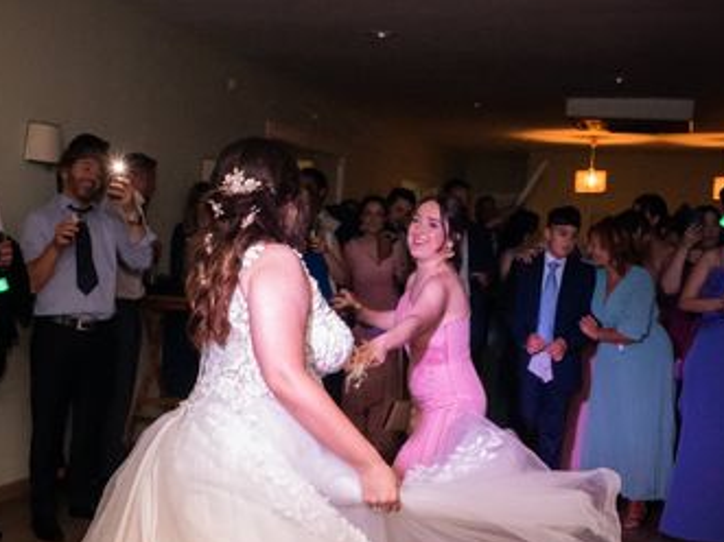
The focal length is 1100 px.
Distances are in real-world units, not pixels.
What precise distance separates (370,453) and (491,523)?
2.23ft

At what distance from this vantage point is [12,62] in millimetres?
5496

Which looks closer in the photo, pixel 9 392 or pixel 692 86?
pixel 9 392

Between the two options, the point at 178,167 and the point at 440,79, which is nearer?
the point at 178,167

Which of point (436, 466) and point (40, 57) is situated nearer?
point (436, 466)

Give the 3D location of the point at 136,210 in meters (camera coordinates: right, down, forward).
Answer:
(-1.06, -0.28, 5.15)

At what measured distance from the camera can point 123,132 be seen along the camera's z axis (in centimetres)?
674

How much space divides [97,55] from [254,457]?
446cm

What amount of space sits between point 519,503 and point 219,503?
0.99 meters

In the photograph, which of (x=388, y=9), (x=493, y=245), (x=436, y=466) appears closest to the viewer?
(x=436, y=466)

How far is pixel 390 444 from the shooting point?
279 inches

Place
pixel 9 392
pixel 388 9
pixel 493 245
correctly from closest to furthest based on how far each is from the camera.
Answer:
pixel 9 392
pixel 388 9
pixel 493 245

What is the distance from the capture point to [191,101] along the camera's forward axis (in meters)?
7.71

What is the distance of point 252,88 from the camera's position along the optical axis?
8867 mm

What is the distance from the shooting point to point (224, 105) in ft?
27.3

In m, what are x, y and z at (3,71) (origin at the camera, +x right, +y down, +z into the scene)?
(-1.77, -0.99, 5.42)

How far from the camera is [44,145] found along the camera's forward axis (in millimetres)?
5623

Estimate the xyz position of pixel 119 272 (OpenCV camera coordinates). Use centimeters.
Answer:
(-124, 1, 555)

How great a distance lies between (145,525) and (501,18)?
5.08 meters

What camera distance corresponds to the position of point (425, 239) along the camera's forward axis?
396cm

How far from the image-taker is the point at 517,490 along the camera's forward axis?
120 inches

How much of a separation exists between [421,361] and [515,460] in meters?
0.69

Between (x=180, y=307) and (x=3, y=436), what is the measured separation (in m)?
1.21
